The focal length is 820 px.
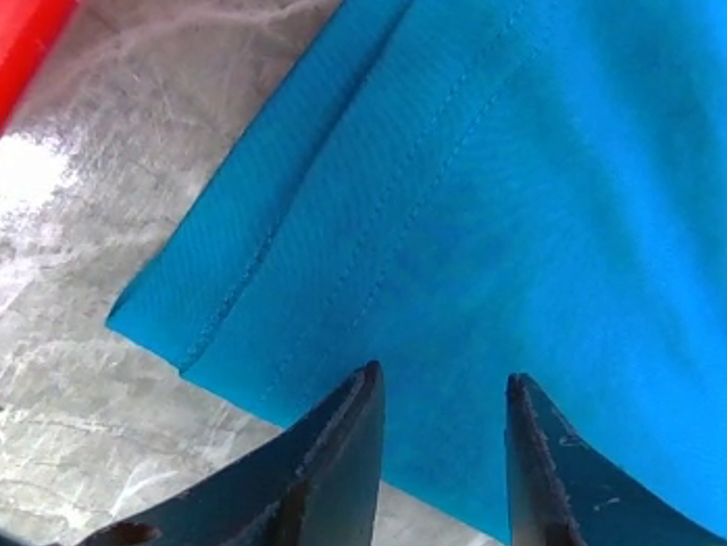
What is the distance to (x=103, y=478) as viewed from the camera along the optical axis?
0.165m

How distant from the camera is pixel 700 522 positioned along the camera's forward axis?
19.7 centimetres

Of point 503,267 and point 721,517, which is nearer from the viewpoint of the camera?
point 503,267

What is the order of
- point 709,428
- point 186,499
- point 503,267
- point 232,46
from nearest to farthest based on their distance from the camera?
1. point 186,499
2. point 232,46
3. point 503,267
4. point 709,428

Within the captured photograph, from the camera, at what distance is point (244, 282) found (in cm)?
15.3

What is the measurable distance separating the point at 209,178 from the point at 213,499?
2.80 inches

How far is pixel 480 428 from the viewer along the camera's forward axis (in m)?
0.174

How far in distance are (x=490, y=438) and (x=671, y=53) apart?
8.8cm

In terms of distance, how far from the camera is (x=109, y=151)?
0.465 ft

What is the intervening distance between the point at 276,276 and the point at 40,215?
0.040 m

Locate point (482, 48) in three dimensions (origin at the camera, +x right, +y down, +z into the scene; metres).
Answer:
(0.021, -0.039, 0.143)

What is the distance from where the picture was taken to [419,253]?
0.512 feet

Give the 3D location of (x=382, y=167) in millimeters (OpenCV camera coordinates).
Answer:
(4, -19, 149)

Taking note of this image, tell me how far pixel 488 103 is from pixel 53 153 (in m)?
0.074

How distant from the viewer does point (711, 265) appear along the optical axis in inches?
6.64

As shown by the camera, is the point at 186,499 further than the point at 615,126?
No

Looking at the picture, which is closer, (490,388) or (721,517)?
(490,388)

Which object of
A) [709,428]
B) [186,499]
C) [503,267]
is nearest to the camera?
[186,499]

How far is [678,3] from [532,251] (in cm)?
5.4

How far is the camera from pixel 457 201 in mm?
153

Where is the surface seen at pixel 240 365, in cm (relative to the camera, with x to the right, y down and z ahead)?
(-2.3, 1.8, 15.8)

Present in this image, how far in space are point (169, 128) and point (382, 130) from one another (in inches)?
1.40

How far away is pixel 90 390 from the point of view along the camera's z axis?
0.157 meters
